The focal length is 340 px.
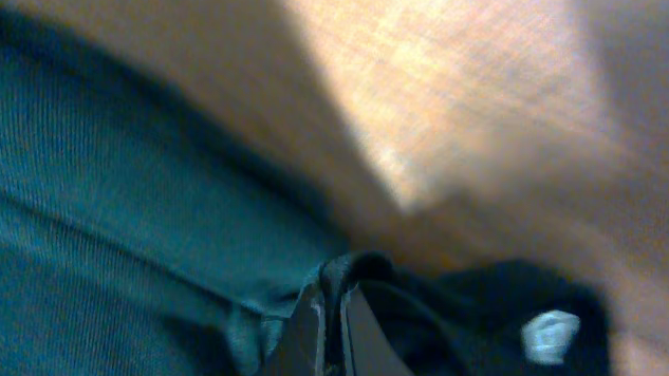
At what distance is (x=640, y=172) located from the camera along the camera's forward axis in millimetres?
140

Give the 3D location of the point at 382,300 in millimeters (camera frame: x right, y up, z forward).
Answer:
(21, -49, 151)

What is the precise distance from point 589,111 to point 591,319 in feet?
0.284

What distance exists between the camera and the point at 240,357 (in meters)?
0.177

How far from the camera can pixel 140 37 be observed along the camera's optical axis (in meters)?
0.202

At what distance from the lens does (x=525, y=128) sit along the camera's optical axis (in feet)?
0.496

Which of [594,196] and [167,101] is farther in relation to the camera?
[167,101]

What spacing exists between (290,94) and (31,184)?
13.7 centimetres

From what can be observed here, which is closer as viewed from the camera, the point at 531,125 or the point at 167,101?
the point at 531,125

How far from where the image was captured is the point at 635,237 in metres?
0.139

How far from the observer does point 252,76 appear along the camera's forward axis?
0.183 metres

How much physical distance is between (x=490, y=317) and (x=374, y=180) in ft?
0.258

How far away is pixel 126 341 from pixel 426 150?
17.9cm

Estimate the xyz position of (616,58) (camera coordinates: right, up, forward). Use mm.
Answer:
(120, 55, 145)

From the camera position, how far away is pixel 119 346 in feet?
0.569

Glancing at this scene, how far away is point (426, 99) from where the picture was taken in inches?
6.37

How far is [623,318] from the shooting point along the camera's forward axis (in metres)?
0.138

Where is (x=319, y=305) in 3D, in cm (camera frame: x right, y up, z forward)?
(-0.3, -2.7, 7.9)

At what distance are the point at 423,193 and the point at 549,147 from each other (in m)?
0.057

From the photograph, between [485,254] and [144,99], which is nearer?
[485,254]

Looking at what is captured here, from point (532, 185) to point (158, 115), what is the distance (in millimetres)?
192
